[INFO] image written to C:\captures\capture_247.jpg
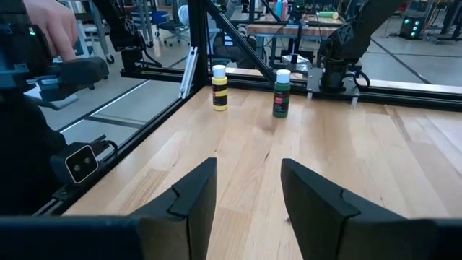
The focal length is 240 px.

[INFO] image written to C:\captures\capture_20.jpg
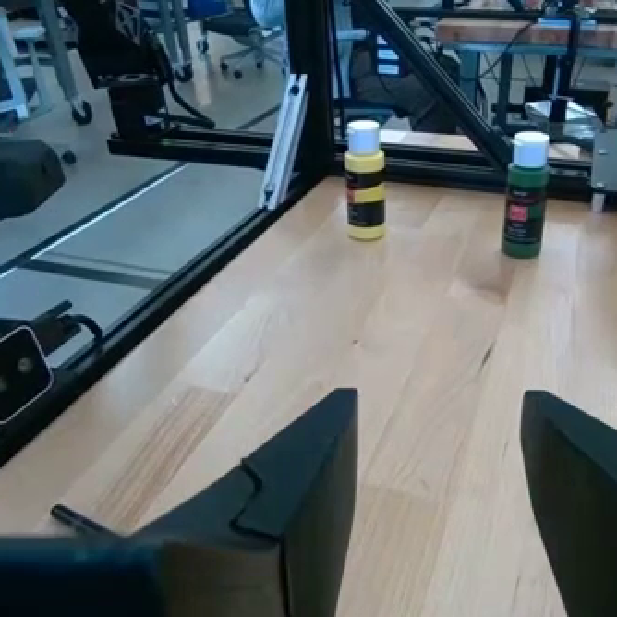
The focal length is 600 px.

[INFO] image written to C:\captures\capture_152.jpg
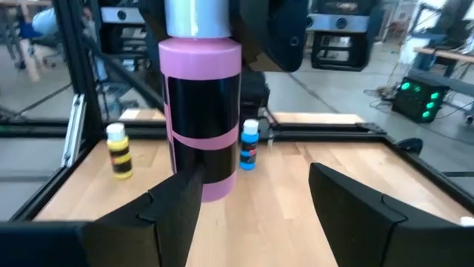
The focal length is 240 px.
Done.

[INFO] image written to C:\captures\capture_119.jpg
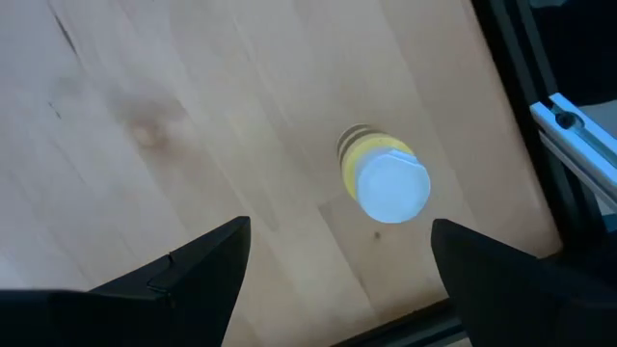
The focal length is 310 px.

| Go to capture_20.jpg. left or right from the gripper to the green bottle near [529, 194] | right |
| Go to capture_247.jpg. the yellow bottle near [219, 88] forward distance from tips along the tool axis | 41.9 cm |
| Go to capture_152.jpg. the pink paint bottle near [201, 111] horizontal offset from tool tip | left: 2.4 cm |
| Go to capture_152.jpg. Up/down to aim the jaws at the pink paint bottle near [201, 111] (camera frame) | up |
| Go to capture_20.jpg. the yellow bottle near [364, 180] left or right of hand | left |
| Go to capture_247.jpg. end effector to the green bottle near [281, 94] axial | 38.5 cm |
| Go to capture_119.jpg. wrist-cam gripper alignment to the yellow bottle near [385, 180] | right: 1.7 cm, up: 1.5 cm |
